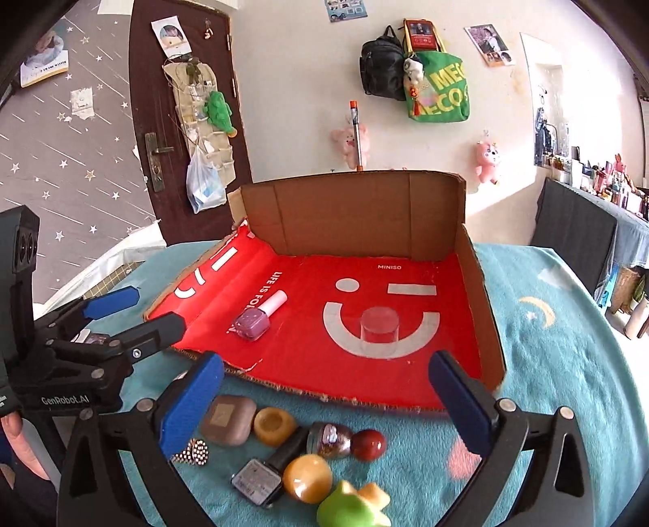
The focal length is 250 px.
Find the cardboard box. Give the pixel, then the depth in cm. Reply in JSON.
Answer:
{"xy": [472, 264], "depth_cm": 22.6}

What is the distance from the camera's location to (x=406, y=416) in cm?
17.8

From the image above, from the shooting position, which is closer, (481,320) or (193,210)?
(481,320)

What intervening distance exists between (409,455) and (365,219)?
0.31 metres

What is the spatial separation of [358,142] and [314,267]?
1002 millimetres

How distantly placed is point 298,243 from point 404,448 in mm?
351

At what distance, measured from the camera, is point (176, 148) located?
843mm

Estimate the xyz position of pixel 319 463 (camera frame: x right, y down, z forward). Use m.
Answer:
(-0.004, 0.126, 0.138)

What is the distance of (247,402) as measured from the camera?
0.606 ft

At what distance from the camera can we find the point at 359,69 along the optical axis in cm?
95.1

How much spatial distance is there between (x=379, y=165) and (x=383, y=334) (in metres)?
1.27

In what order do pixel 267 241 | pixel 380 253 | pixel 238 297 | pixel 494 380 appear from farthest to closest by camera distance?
pixel 267 241, pixel 380 253, pixel 238 297, pixel 494 380

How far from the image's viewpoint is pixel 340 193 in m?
0.35

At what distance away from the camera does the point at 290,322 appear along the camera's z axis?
29.2 centimetres

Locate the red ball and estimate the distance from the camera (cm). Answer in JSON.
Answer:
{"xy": [368, 444], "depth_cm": 14.8}

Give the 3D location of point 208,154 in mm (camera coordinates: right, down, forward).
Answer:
(-572, -625, 1007)

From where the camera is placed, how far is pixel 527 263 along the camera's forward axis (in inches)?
12.96

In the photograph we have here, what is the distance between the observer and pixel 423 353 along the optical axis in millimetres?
228
